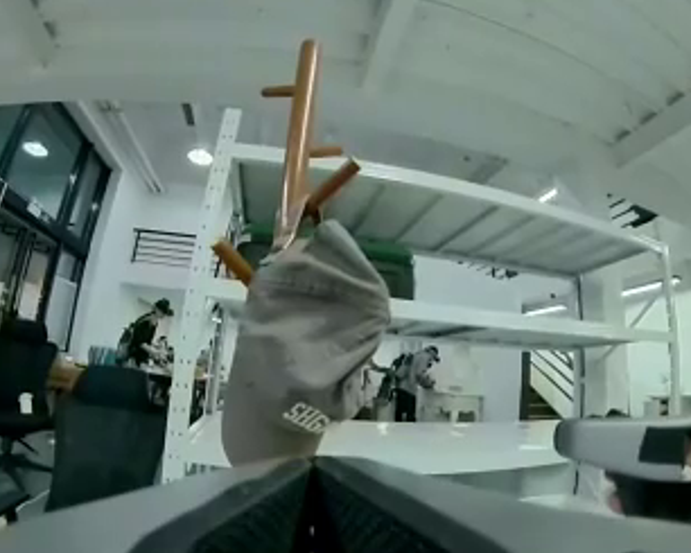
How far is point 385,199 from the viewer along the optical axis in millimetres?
1212

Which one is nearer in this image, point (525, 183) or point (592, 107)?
point (592, 107)

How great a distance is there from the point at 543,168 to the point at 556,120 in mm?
358

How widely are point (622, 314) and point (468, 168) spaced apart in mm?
4620

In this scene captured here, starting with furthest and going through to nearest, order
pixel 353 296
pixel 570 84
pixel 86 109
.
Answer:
pixel 86 109 > pixel 570 84 > pixel 353 296

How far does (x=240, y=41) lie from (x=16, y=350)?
7.935ft

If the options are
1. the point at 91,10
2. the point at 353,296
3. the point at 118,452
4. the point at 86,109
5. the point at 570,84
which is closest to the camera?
the point at 353,296

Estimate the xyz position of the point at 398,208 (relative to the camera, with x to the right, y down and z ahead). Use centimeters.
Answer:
(20.0, -25.4, 126.9)

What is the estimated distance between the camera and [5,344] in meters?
1.606

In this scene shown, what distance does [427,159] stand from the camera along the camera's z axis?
17.738ft

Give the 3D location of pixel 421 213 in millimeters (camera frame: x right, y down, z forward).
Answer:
(290, -242, 1292)

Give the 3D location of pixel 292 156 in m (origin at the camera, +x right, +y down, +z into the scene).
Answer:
(-0.064, -0.151, 0.411)

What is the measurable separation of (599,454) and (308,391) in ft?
0.638

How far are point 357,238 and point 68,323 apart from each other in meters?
5.512

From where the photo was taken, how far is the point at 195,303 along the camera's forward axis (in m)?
0.784

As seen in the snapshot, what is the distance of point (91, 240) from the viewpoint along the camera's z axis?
4975 millimetres

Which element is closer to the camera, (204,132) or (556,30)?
(556,30)

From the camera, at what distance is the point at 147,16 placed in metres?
1.354

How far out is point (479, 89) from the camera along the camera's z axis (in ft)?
6.122

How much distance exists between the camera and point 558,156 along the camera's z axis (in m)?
2.039

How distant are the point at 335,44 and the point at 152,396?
194.4 centimetres

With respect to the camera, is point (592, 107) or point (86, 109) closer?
point (592, 107)

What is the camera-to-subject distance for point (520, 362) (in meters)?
3.911
